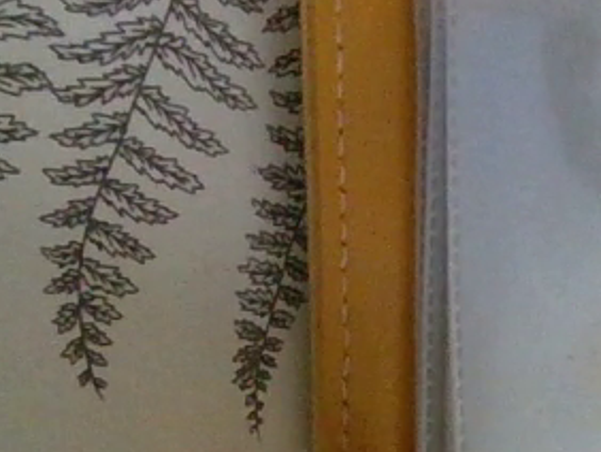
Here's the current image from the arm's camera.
The straight-line distance between the open card holder at <337, 205> and the spot at pixel <521, 167> is 21 mm.
In camera coordinates, the open card holder at <337, 205> has a depth of 90 mm.
The spot at pixel <442, 401> lies at roughly 92 mm from the camera.
From the viewpoint of this photo, the spot at pixel <410, 1> is 90 mm away.
The real-world distance between the spot at pixel <442, 401> and the spot at pixel <405, 391> is approximately 4 mm.
